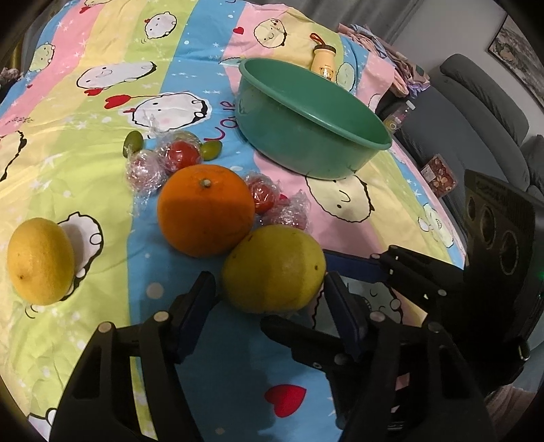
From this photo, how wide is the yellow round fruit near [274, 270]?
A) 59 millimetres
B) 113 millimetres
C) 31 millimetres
A
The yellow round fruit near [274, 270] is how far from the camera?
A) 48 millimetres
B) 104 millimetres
B
